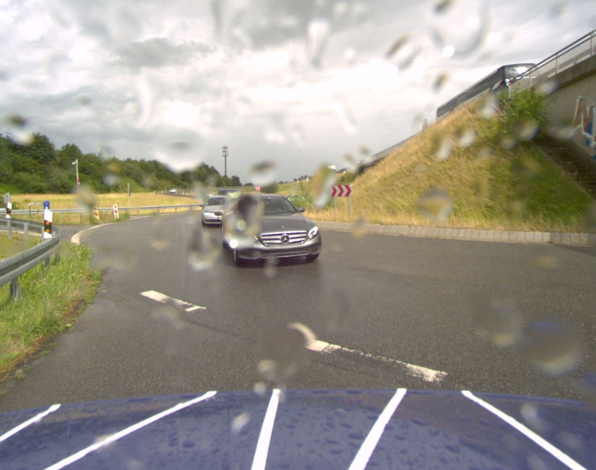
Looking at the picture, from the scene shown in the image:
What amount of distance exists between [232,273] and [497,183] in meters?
12.3

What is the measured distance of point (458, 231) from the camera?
11.0m

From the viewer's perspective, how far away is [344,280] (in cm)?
687

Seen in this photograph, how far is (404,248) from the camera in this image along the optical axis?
32.2 feet

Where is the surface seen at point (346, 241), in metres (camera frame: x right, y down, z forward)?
(1.45, 0.17, 11.46)

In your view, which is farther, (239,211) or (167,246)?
(167,246)

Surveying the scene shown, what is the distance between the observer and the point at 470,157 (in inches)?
685

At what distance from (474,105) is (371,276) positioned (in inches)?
746

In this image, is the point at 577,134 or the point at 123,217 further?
the point at 123,217

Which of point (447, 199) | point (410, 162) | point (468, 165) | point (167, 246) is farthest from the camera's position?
point (410, 162)

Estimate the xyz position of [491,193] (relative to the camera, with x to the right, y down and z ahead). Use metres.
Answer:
(7.54, -1.69, 14.88)

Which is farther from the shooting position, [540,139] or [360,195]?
[360,195]

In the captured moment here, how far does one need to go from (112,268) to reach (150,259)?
1.07 m

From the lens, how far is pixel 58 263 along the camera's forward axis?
7719 millimetres

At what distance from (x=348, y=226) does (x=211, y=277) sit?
713 cm

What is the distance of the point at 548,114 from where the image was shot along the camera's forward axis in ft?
51.1

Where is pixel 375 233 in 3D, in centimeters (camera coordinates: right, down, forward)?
(250, -7, 1244)

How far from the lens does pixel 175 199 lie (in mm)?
76425

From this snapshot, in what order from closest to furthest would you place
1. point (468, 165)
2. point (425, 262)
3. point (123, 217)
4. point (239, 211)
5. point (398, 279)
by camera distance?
point (398, 279) < point (425, 262) < point (239, 211) < point (468, 165) < point (123, 217)

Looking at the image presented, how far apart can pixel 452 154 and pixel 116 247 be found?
15.6 m

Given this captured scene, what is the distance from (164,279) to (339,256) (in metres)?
4.05

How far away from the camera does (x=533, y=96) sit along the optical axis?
16003 mm

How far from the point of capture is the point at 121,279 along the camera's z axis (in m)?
7.43
